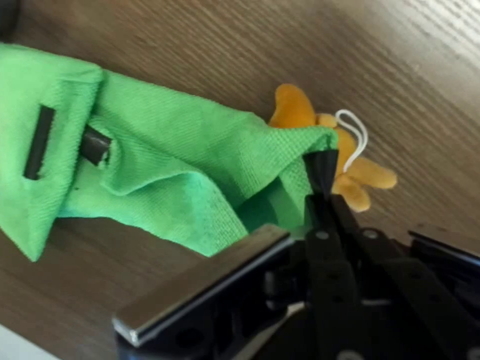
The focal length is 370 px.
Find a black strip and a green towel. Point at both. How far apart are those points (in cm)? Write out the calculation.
Black strip: pixel (46, 116), depth ≈ 22.0 cm
Green towel: pixel (228, 185), depth ≈ 22.5 cm
Gap across the image ≈ 11.6 cm
Depth gap = 22.5 - 22.0 = 0.5 cm
Distance = sqrt(gap across the image^2 + depth gap^2) = sqrt(11.6^2 + 0.5^2) = 11.6 cm
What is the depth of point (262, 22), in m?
0.231
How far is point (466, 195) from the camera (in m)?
0.255
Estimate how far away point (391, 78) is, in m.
0.236
